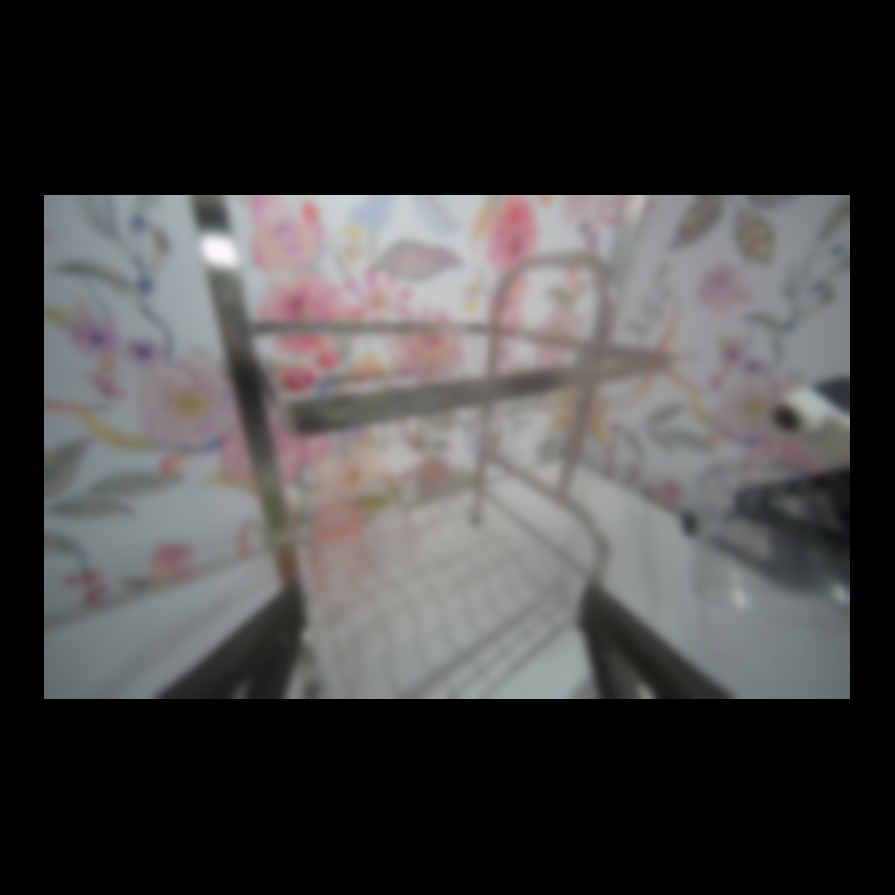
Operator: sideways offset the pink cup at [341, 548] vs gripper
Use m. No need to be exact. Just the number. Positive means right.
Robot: -0.12
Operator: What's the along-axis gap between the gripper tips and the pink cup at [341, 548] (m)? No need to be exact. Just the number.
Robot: 0.18
